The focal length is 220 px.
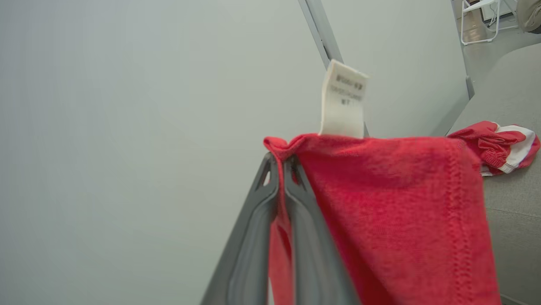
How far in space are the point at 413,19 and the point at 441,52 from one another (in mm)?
274

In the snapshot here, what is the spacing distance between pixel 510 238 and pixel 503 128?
22.4 centimetres

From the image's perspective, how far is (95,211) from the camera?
0.392 m

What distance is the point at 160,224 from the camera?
1.492 feet

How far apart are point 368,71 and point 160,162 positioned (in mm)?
733

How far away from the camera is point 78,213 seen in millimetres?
378

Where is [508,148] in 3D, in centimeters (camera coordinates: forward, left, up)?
(38.5, -46.1, 0.7)

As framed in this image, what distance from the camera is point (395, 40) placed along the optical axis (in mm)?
820

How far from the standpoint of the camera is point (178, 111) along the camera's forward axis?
0.447 meters

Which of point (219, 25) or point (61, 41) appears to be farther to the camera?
point (219, 25)

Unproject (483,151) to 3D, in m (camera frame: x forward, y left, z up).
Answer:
(0.413, -0.434, 0.001)

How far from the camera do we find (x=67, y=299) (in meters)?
0.381

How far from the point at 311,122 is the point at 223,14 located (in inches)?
14.07

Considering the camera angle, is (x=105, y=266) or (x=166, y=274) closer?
(x=105, y=266)

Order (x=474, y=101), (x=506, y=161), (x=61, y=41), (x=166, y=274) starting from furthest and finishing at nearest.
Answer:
(x=474, y=101), (x=166, y=274), (x=506, y=161), (x=61, y=41)

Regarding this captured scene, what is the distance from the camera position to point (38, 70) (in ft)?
1.067

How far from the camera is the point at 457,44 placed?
1.072m

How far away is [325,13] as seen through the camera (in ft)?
2.114

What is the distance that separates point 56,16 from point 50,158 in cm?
23.5

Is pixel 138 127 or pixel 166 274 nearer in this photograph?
pixel 138 127

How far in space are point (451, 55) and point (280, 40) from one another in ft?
3.471

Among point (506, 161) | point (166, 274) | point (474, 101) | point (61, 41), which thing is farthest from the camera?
point (474, 101)

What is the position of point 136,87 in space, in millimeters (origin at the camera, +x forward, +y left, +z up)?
(402, 254, 123)
